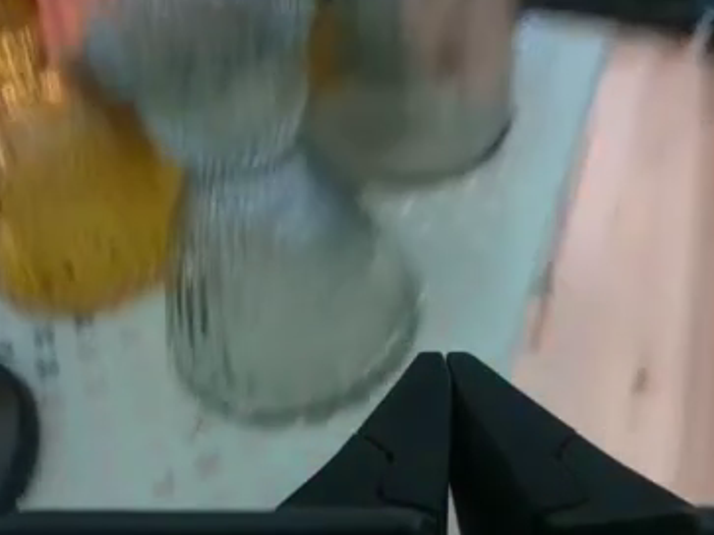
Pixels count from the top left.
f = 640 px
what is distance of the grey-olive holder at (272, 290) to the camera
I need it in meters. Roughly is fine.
Maybe 0.14 m.
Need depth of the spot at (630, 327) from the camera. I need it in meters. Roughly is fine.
The depth is 0.34 m.
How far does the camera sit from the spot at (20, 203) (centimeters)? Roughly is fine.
Maybe 17 cm.
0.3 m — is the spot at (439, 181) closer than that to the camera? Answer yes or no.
yes
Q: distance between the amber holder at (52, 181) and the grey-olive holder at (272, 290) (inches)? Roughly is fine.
It comes to 3 in.
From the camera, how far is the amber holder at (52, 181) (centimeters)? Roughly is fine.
It's 17 cm away.
